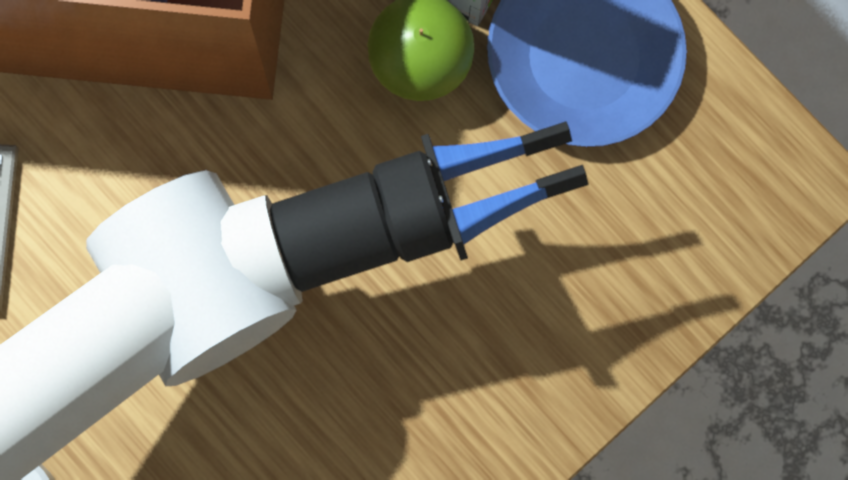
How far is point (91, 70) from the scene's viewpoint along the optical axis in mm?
1436

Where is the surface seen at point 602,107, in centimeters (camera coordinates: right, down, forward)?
(14.1, -10.4, 146.7)

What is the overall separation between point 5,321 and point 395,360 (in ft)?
0.99

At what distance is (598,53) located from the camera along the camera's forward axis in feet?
4.84

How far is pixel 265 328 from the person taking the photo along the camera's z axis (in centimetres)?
132.8

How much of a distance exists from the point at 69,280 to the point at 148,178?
0.329 ft

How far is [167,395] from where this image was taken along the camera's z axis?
1.43 metres

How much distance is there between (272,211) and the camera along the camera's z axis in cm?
131.0

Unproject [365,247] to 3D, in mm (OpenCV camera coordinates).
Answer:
(-41, 5, 1299)

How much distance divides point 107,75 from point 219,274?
0.25 meters

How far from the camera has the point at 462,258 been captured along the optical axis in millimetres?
1304

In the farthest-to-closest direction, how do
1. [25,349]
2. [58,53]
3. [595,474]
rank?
[595,474]
[58,53]
[25,349]

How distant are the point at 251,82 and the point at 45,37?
0.529 ft

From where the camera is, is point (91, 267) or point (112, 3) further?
point (91, 267)

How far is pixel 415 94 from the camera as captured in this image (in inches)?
56.02

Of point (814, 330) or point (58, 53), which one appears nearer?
point (58, 53)

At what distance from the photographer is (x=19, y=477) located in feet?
4.04
